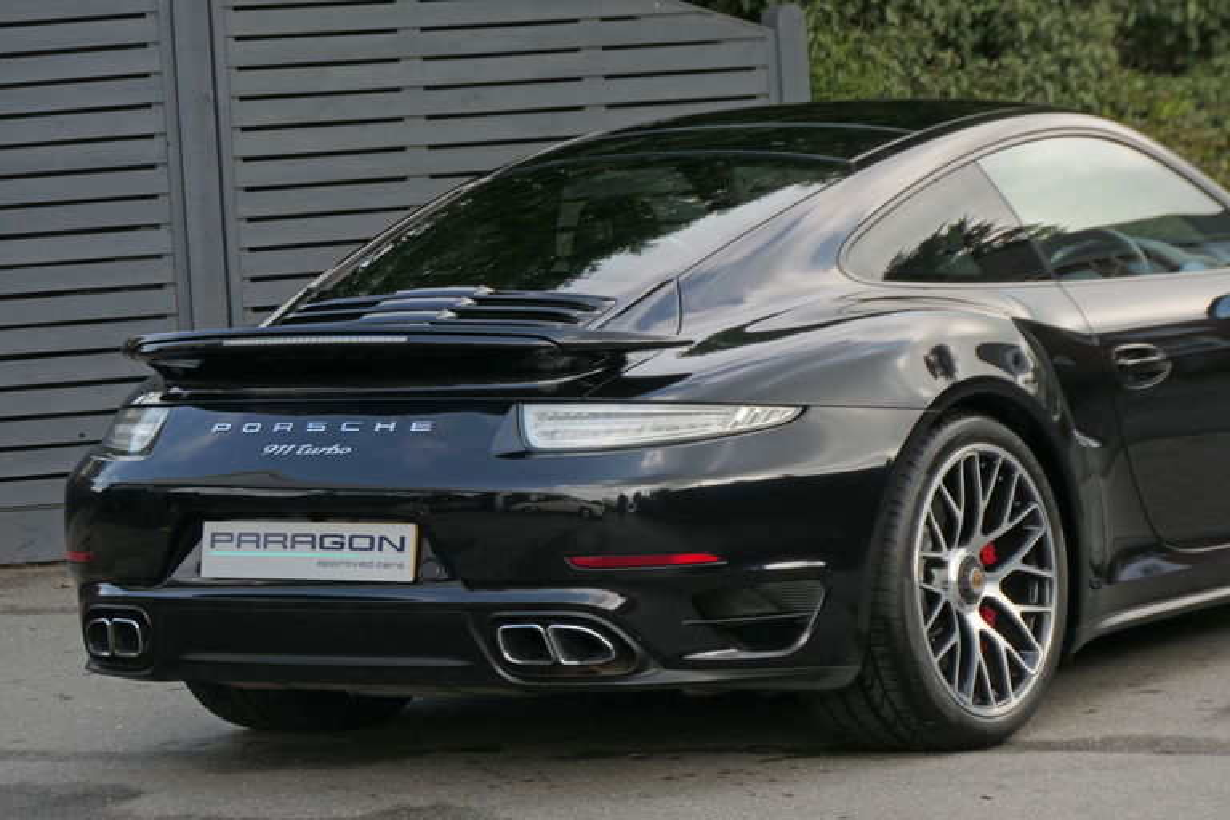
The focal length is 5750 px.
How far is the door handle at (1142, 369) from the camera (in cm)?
1213.8
